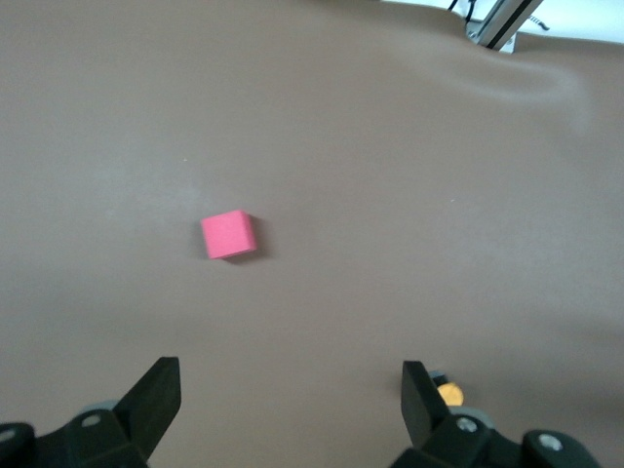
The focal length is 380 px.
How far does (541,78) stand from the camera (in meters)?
0.608

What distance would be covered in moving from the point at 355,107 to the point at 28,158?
0.539 metres

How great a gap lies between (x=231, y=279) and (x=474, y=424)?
1.726ft

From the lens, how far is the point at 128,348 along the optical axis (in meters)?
0.595

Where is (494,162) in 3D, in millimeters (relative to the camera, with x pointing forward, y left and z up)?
(603, -288, 122)

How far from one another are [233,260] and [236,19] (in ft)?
1.308

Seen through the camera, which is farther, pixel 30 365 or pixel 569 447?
pixel 30 365

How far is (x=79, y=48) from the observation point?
2.036 feet

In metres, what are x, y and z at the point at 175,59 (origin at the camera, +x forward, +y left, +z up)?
(0.618, 0.229, 0.294)

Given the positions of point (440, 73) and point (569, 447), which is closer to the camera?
point (569, 447)

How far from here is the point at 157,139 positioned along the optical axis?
0.611 meters

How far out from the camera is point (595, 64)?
609 mm

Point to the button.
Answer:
(450,394)

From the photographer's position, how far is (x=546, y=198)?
1.964 ft

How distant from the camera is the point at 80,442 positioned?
9.7 centimetres

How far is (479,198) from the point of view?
0.600 m

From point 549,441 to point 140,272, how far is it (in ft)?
1.996

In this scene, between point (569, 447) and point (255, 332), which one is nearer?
point (569, 447)
